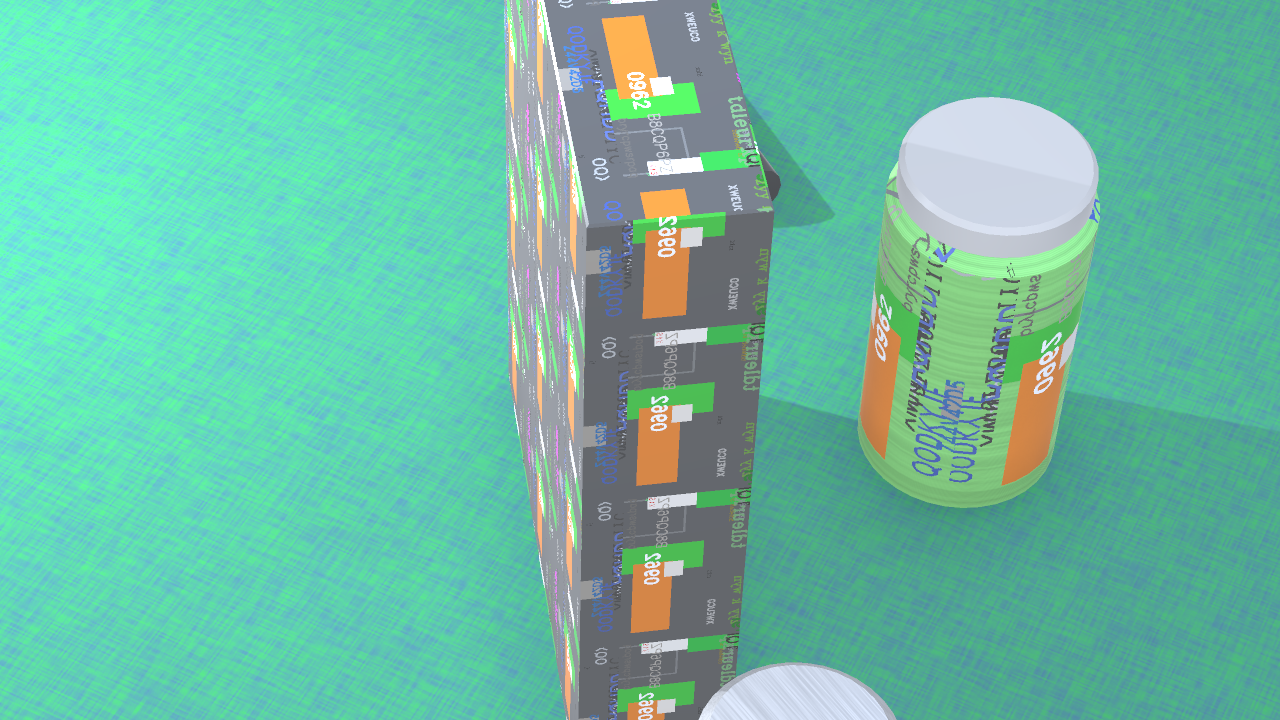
1. Give me the depth of the jar @ (977, 300). Measure in centimetres. Tell me briefly.
103.1 centimeters, roughly.
2. Does the point at (603, 173) or the point at (861, 134) sit farther from the camera? Tell me briefly.
The point at (861, 134) is more distant.
3. Work out how far the point at (616, 562) is from the camera's viewpoint. Measure in centimetres. Tell me briefly.
Looks like 93.9 centimeters.
